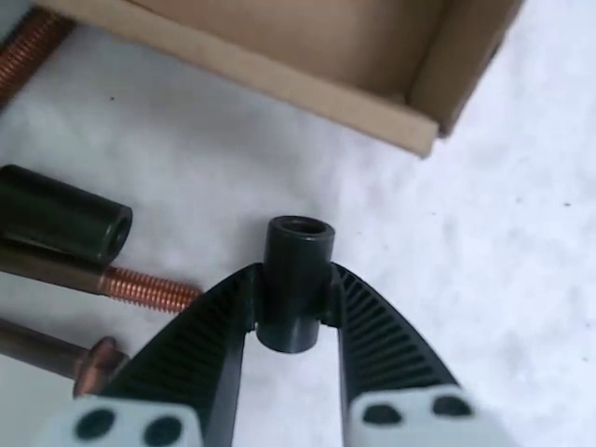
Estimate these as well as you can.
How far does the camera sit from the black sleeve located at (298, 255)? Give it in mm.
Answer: 111 mm
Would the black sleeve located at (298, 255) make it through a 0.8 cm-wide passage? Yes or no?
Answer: No
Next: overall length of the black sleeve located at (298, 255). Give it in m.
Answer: 0.04 m
